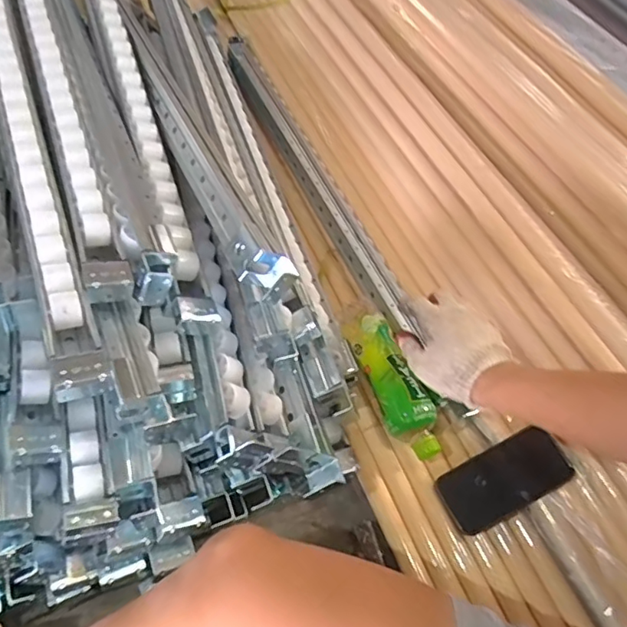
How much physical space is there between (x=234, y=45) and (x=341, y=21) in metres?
0.217

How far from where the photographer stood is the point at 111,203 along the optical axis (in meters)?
0.602

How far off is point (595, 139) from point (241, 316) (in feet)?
1.966

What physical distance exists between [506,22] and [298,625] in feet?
3.445

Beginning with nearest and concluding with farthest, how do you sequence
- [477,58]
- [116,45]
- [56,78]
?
[56,78] → [116,45] → [477,58]

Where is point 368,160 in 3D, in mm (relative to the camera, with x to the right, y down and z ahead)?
(93, -259, 930)

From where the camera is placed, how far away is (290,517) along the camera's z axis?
67.1 centimetres

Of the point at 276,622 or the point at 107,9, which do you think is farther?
the point at 107,9

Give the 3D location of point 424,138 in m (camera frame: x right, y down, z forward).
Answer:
(0.179, -0.283, 0.887)

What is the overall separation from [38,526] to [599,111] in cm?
96.7

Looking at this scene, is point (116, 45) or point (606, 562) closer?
point (606, 562)

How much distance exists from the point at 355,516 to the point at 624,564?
0.290 meters

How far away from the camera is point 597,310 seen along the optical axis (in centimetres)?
68.0

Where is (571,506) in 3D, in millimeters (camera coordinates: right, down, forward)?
(287, 215, 612)

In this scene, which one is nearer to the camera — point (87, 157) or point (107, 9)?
point (87, 157)

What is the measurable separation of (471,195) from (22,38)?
65.8 centimetres

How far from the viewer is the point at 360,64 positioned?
1.014m

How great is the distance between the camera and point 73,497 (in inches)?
19.88

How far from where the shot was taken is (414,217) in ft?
2.776

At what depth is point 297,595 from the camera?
46.4 cm

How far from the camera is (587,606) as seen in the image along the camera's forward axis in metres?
0.582

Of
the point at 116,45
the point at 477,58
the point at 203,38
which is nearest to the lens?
the point at 116,45

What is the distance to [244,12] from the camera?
3.996 feet
